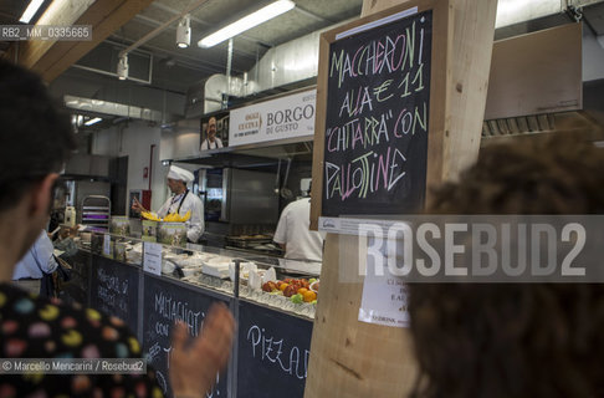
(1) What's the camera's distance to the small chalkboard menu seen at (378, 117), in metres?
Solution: 2.342
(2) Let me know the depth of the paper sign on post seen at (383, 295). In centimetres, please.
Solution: 228.5
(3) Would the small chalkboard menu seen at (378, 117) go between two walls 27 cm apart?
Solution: No.
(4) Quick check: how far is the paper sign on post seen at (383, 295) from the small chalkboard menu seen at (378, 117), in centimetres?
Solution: 72.3
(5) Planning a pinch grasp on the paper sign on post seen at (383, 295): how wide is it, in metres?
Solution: 0.190
